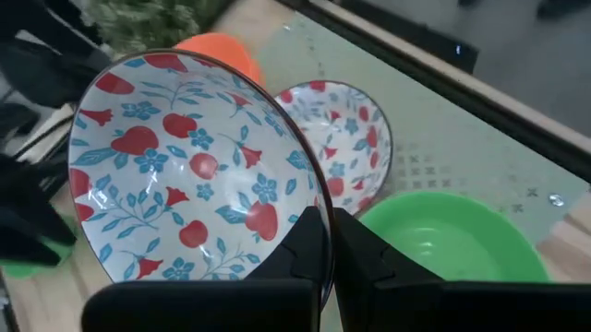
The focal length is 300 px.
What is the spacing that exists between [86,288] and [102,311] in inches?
22.99

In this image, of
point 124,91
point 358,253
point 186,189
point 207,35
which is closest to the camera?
point 358,253

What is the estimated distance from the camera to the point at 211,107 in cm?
13.5

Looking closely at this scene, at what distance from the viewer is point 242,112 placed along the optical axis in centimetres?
13.2

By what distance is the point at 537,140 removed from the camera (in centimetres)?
35.2

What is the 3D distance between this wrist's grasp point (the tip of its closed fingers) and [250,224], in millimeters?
51

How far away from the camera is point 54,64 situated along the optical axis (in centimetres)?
45.3

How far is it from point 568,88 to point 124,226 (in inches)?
19.19

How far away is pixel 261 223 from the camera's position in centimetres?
14.4

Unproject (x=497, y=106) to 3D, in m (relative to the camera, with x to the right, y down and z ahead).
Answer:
(0.257, -0.079, 0.378)

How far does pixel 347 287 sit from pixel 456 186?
34.5 cm

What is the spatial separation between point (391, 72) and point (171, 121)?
1.246 ft

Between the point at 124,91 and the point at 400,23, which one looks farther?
the point at 400,23

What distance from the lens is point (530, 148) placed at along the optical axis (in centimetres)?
35.5

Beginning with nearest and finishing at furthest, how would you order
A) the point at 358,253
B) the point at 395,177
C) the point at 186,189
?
the point at 358,253, the point at 186,189, the point at 395,177

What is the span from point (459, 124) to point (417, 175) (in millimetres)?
87

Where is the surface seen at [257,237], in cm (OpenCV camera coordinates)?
(-1.8, 3.3, 14.5)

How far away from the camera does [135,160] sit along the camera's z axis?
15.1cm

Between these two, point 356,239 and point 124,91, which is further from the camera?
point 124,91

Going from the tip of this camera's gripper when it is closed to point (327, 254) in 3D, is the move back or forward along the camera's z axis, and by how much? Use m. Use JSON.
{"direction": "back", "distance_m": 0.020}

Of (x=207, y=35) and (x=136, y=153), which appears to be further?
(x=207, y=35)

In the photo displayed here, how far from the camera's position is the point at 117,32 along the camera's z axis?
1.517 ft

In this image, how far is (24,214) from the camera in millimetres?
240

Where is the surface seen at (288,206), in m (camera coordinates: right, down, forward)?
(-0.003, 0.017, 0.135)

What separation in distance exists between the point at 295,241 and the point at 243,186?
2.98 inches

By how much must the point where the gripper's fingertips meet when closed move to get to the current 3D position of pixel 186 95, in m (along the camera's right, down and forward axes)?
(-0.059, -0.051, 0.024)

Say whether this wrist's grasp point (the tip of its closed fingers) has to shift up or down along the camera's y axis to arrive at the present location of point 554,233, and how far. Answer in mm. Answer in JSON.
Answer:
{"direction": "down", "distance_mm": 53}
